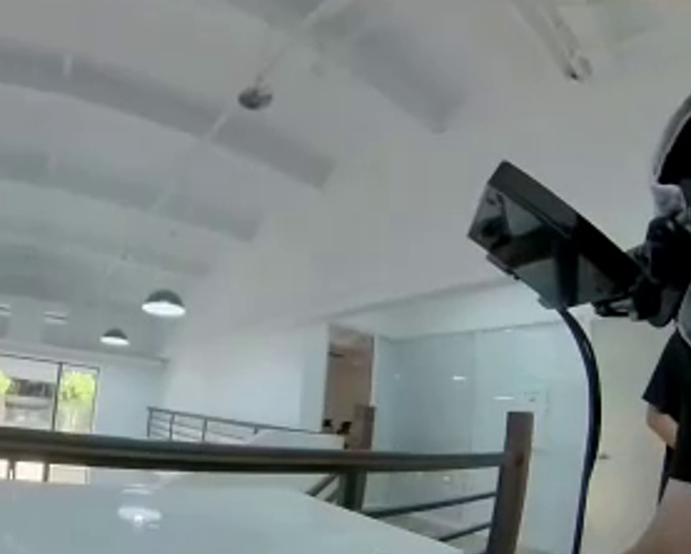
How far is the spot at pixel (x=215, y=383) from me, looking through this camera? Reply in plain English.

Around 564 cm.

Estimate the camera's range to the spot at pixel (x=170, y=21). Reply in plain English.

I'd estimate 253 cm.

Estimate the distance that separates the spot at pixel (x=470, y=515) and the spot at pixel (x=280, y=61). Reply in plain English.

Around 500 cm.

Camera-to-spot at pixel (x=467, y=278) range? Reply in plain English.

316 cm, roughly.

